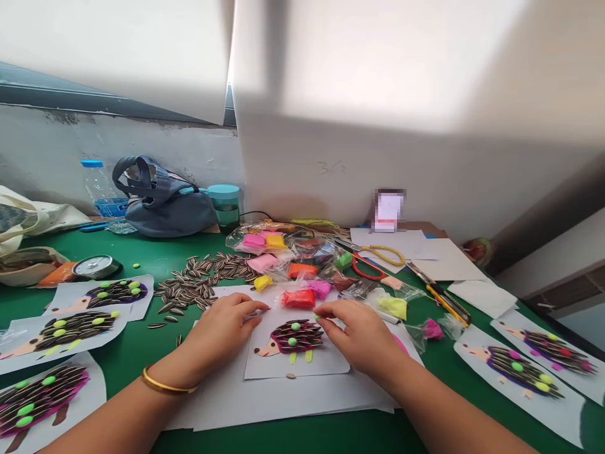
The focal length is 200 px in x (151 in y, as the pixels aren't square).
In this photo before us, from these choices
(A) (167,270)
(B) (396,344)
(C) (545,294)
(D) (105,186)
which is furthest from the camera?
(C) (545,294)

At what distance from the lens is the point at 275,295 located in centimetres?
39.2

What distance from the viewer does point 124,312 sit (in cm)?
34.6

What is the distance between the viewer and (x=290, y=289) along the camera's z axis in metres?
0.397

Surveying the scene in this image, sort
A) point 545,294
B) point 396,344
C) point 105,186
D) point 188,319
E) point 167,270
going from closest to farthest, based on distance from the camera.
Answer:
point 396,344
point 188,319
point 167,270
point 105,186
point 545,294

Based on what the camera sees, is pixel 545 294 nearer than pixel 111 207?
No

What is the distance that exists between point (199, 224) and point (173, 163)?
0.673ft

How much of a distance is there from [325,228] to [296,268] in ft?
0.762

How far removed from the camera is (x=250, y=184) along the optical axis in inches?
21.60

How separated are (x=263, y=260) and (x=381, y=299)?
10.51 inches

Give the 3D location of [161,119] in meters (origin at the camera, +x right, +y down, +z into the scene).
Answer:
(-0.291, -0.296, 0.432)

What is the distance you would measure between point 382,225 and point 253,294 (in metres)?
0.417

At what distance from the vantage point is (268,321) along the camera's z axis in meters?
0.347

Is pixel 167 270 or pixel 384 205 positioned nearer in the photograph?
pixel 167 270

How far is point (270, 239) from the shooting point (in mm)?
501

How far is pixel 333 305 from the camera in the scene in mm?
285

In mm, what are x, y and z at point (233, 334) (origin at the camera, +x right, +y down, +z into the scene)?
(-93, 193, 271)

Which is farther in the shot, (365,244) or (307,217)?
(307,217)

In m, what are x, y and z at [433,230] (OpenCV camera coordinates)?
(0.416, 0.017, 0.623)

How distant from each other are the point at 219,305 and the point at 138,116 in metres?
0.519

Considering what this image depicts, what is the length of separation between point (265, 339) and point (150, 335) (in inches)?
7.25

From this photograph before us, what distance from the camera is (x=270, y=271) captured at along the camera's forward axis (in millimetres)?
424

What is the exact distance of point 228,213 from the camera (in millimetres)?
543
